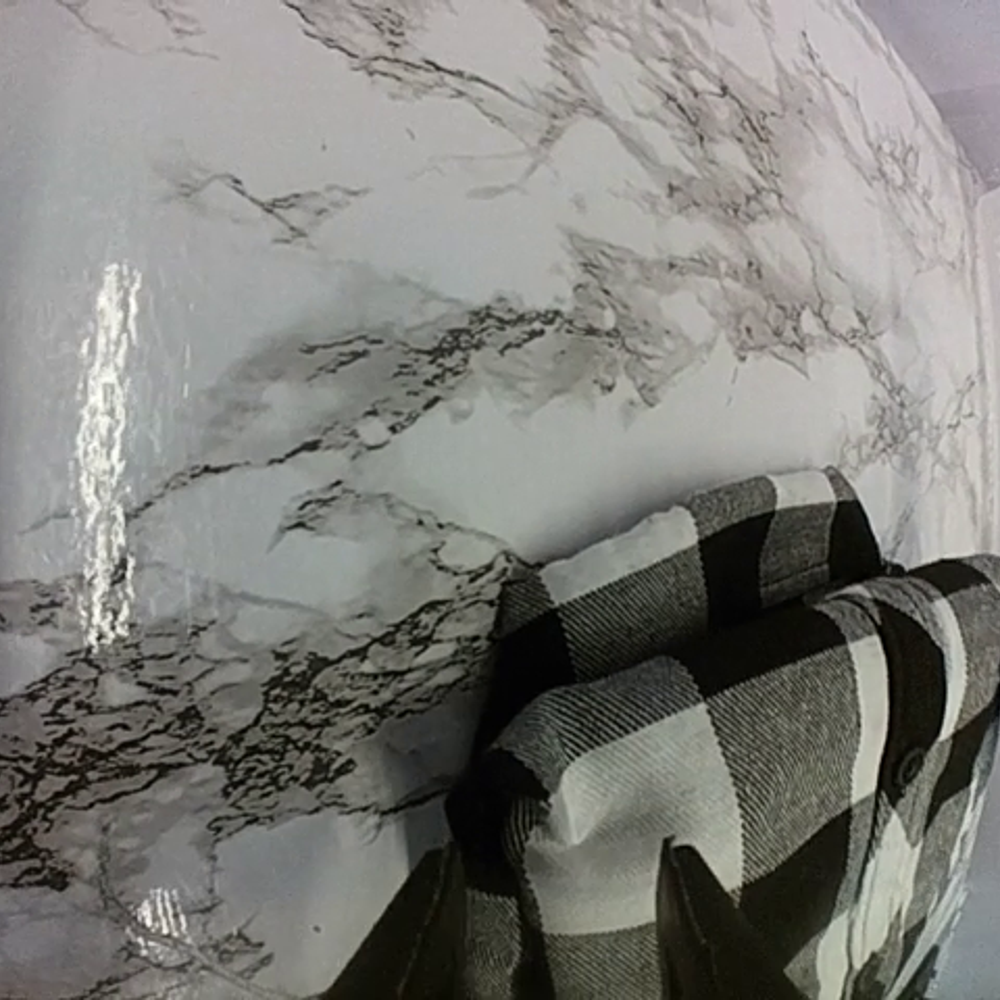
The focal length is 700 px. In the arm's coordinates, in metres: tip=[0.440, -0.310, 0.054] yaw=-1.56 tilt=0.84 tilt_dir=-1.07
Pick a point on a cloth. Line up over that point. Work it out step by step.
Cloth: at (723, 682)
Going straight down, the gripper lands at: (503, 848)
Offset right in the image ≈ 0.042 m
Offset up in the image ≈ 0.021 m
Image right, in the arm's axes = (cos(yaw), sin(yaw)) = (cos(-1.56), sin(-1.56)) = (0.011, -1.000)
Image up, in the arm's axes = (-sin(yaw), cos(yaw)) = (1.000, 0.011)
Move = offset right · image right + offset up · image up = 0.042 · (0.011, -1.000) + 0.021 · (1.000, 0.011) = (0.021, -0.042) m
Goal = tip + move = (0.440, -0.310) + (0.021, -0.042) = (0.461, -0.352) m
Distance to move = √(0.021² + (-0.042)²) = 0.047 m
Lined up already (within 0.02 m)? 0.047 ≥ 0.02, so no
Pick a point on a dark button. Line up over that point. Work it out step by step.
Dark button: at (913, 759)
Going straight down, the gripper lands at: (503, 848)
Offset right in the image ≈ 0.103 m
Offset up in the image ≈ -0.013 m, ignoring height (the point only appears above the landing spot because of the viewpoint)
Image right, in the arm's axes = (cos(yaw), sin(yaw)) = (cos(-1.56), sin(-1.56)) = (0.011, -1.000)
Image up, in the arm's axes = (-sin(yaw), cos(yaw)) = (1.000, 0.011)
Move = offset right · image right + offset up · image up = 0.103 · (0.011, -1.000) + (-0.013) · (1.000, 0.011) = (-0.012, -0.103) m
Goal = tip + move = (0.440, -0.310) + (-0.012, -0.103) = (0.428, -0.413) m
Distance to move = √((-0.012)² + (-0.103)²) = 0.104 m
Lined up already (within 0.02 m)? 0.104 ≥ 0.02, so no
